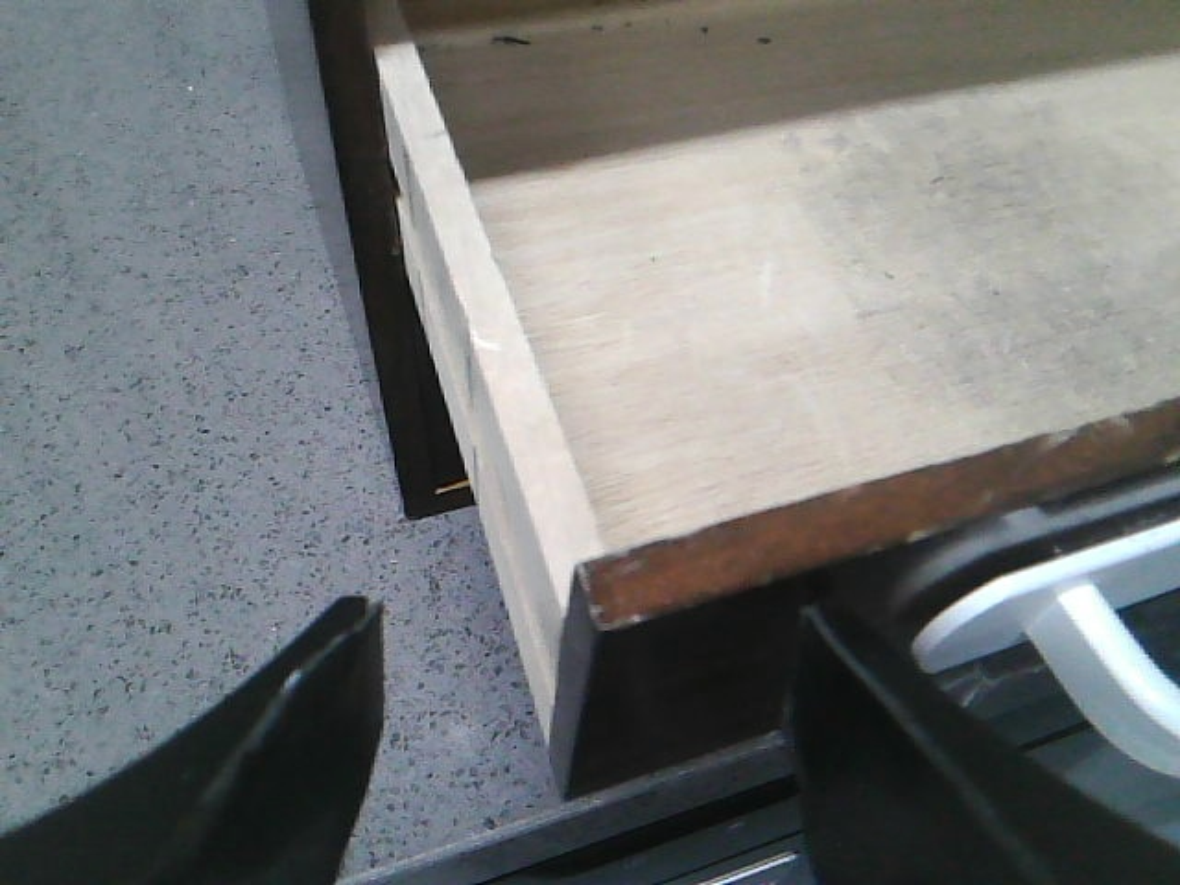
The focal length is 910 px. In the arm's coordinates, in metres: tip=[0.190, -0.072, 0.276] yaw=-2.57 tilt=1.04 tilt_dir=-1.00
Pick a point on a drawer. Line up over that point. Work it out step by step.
Drawer: pixel (775, 353)
Going straight down, the gripper lands at: (588, 664)
Gap right in the picture ≈ 0.050 m
Gap up in the picture ≈ 0.111 m
Picture right, in the arm's axes = (cos(yaw), sin(yaw)) = (cos(-2.57), sin(-2.57)) = (-0.841, -0.541)
Picture up, in the arm's axes = (-sin(yaw), cos(yaw)) = (0.541, -0.841)
Move = gap right × picture right + gap up × picture up = 0.050 × (-0.841, -0.541) + 0.111 × (0.541, -0.841) = (0.018, -0.120) m
Goal = tip + move = (0.190, -0.072) + (0.018, -0.120) = (0.208, -0.192) m
Length of the move = √(0.018² + (-0.120)²) = 0.121 m
Lined up before moving (within 0.02 m)? 0.121 ≥ 0.02, so no
